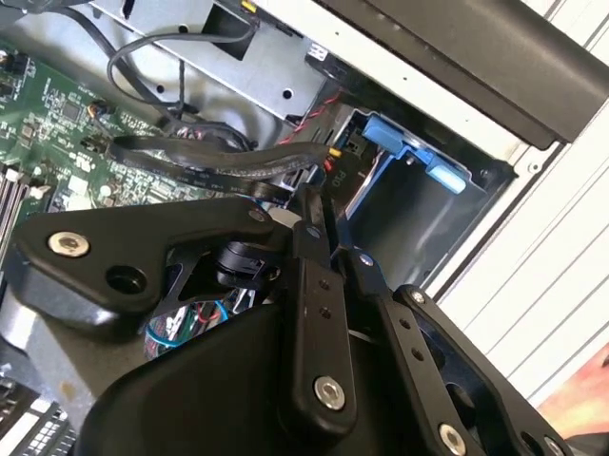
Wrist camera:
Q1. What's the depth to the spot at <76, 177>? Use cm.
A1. 29.9 cm or so.

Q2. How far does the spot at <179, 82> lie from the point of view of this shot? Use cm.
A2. About 27.6 cm.

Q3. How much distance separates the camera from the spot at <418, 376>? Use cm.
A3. 7.8 cm, roughly.

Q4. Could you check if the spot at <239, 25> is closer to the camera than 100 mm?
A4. No.

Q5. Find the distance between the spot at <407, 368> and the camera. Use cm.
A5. Looks like 7.9 cm.

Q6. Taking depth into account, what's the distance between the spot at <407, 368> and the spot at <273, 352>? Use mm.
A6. The distance is about 29 mm.

